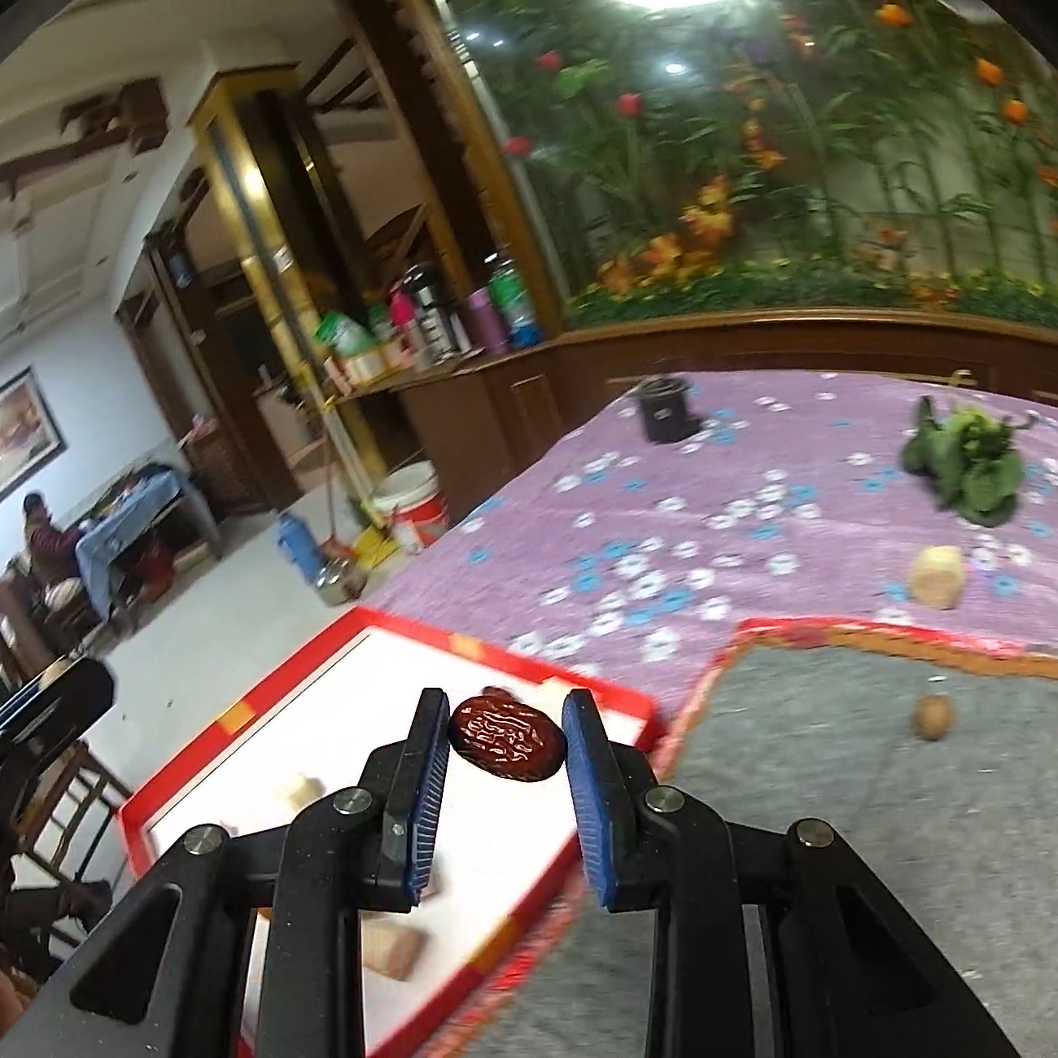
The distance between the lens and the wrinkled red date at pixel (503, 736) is 112 mm.
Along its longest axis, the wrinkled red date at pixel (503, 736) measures 28 mm.
